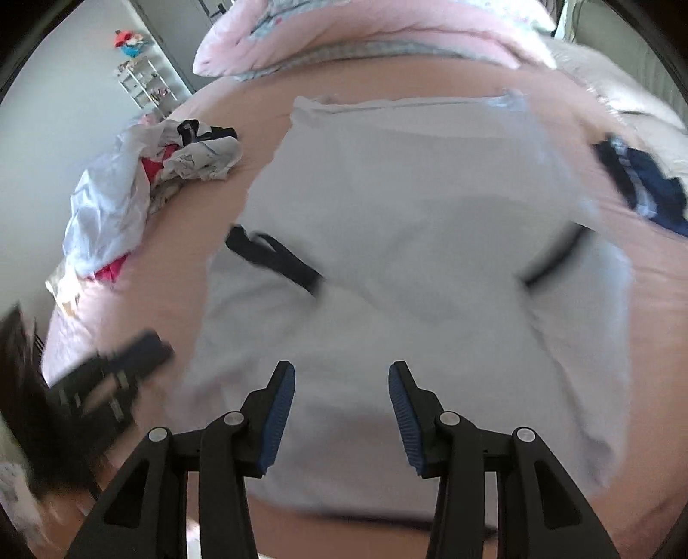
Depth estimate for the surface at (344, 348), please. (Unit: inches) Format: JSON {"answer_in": 6.4}
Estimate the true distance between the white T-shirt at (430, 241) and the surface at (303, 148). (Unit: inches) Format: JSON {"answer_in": 7.6}
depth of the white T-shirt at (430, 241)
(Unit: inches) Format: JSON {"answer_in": 7.0}
